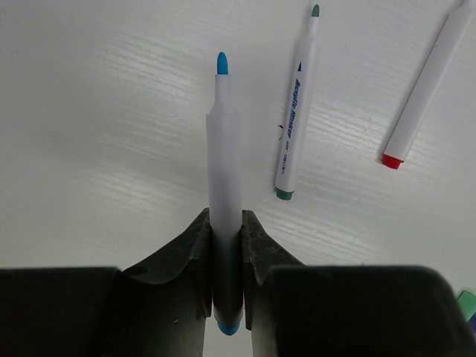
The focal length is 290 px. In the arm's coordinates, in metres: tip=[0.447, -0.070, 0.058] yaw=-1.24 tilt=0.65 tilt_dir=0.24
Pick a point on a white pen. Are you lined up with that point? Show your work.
White pen: pixel (224, 122)
Where the gripper would land, going straight down: (228, 214)
Offset right in the image ≈ -0.001 m
Offset up in the image ≈ 0.048 m
Image right, in the arm's axes = (cos(yaw), sin(yaw)) = (cos(-1.24), sin(-1.24)) = (0.325, -0.946)
Image up, in the arm's axes = (-sin(yaw), cos(yaw)) = (0.946, 0.325)
Move = offset right × image right + offset up × image up = -0.001 × (0.325, -0.946) + 0.048 × (0.946, 0.325) = (0.045, 0.017) m
Target = tip + move = (0.447, -0.070) + (0.045, 0.017) = (0.492, -0.053) m
Distance to move = √(0.045² + 0.017²) = 0.048 m
Lined up (within 0.02 m)? 0.048 ≥ 0.02, so no
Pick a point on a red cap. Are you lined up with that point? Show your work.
Red cap: pixel (390, 161)
Where the gripper would land, going straight down: (228, 214)
Offset right in the image ≈ 0.104 m
Offset up in the image ≈ 0.019 m
Image right, in the arm's axes = (cos(yaw), sin(yaw)) = (cos(-1.24), sin(-1.24)) = (0.325, -0.946)
Image up, in the arm's axes = (-sin(yaw), cos(yaw)) = (0.946, 0.325)
Move = offset right × image right + offset up × image up = 0.104 × (0.325, -0.946) + 0.019 × (0.946, 0.325) = (0.052, -0.092) m
Target = tip + move = (0.447, -0.070) + (0.052, -0.092) = (0.499, -0.162) m
Distance to move = √(0.052² + (-0.092)²) = 0.106 m
Lined up (within 0.02 m)? 0.106 ≥ 0.02, so no
